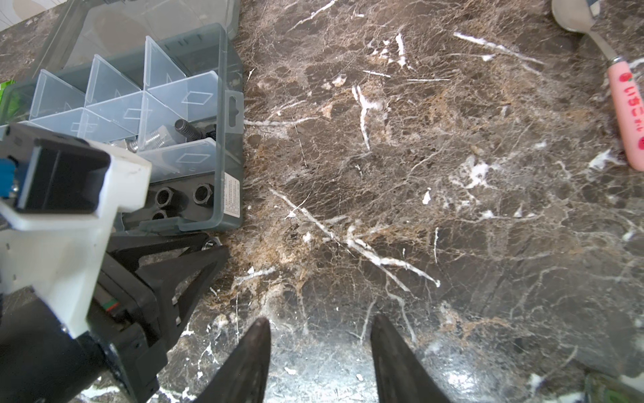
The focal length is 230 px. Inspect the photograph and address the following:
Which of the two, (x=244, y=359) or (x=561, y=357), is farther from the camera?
(x=561, y=357)

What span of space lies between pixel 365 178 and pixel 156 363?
0.20 metres

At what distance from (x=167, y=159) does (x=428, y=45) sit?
28.0 cm

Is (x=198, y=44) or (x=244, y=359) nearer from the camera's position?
(x=244, y=359)

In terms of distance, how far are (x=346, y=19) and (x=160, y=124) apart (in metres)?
0.23

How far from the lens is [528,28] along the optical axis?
0.22 m

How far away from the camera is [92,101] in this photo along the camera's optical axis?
0.768ft

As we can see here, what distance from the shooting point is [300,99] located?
0.820 ft

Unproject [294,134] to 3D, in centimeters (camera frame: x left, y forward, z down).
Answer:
(3.0, 24.1, -6.5)

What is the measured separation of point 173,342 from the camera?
16.2cm

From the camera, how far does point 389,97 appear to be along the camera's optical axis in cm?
23.0

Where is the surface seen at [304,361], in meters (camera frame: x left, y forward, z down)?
(0.015, 0.190, 0.127)

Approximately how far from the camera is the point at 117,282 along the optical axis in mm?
136

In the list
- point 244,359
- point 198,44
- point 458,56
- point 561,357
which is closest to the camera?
point 244,359

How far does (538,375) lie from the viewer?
0.16m

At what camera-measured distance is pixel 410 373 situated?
0.210 ft

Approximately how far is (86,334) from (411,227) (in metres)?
0.22

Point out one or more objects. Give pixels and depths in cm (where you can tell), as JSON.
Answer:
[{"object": "black screw", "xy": [188, 128], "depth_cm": 22.8}, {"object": "pink handle", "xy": [624, 104]}]
